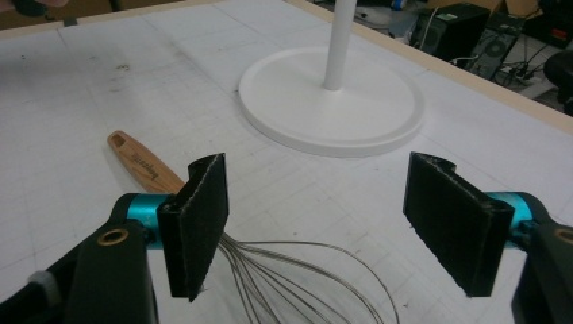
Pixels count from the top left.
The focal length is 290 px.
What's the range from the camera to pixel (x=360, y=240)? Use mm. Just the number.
204
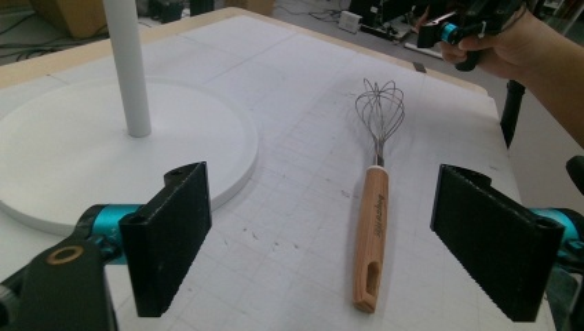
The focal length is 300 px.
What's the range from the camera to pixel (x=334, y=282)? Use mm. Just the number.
198
